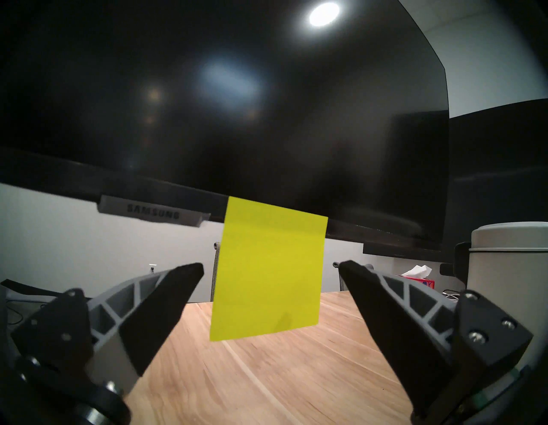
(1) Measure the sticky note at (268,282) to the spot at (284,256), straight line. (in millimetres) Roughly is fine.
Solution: 18 millimeters.
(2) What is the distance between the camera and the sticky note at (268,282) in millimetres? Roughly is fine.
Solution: 120 millimeters.
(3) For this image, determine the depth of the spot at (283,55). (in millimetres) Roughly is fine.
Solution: 120 millimeters.
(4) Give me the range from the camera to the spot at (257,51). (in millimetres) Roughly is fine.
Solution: 110 millimeters.
